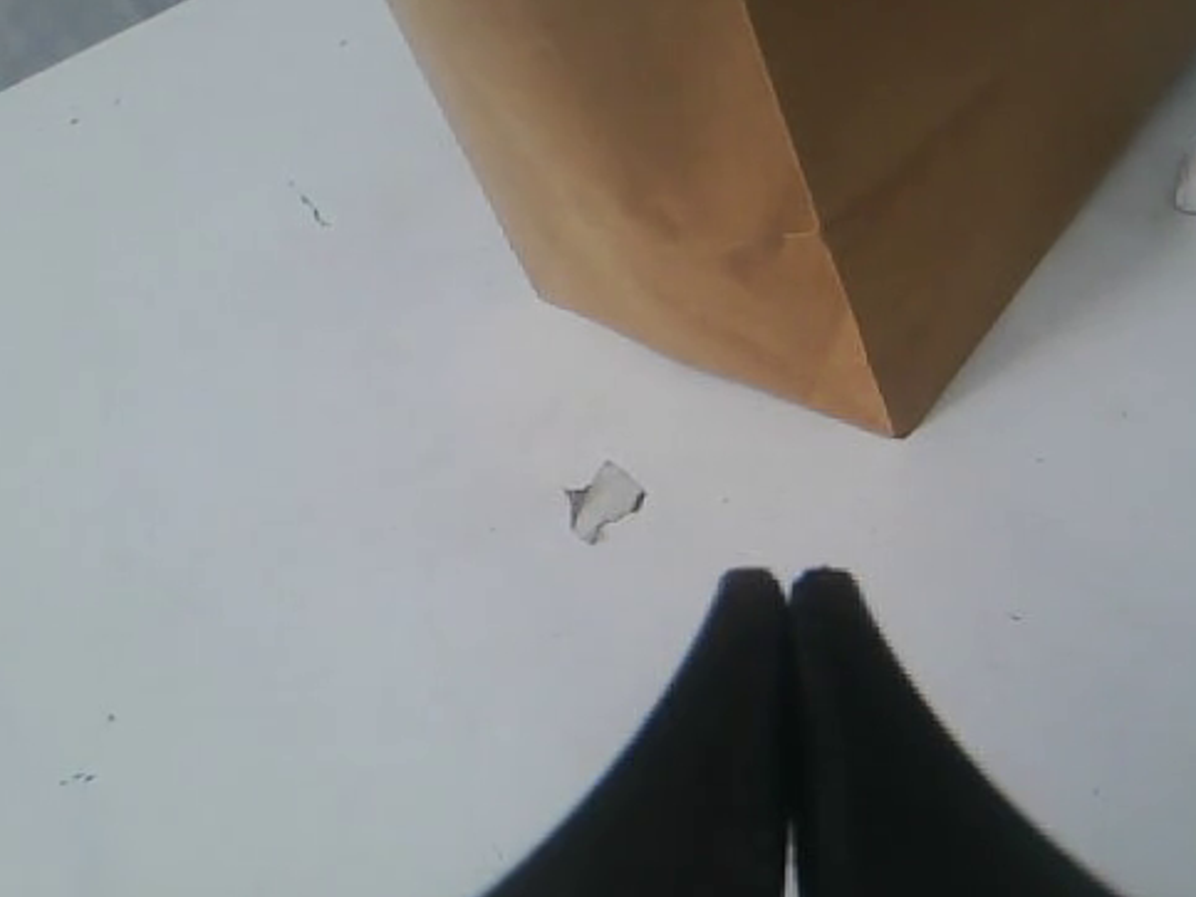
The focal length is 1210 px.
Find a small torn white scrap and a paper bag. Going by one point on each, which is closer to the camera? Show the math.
Small torn white scrap: at (615, 494), depth ≈ 31.7 cm
Paper bag: at (786, 65), depth ≈ 23.7 cm
Compare the depths: 23.7 < 31.7
Closer: paper bag
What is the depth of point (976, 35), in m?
0.284
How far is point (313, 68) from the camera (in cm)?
54.8
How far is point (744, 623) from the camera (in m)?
0.103
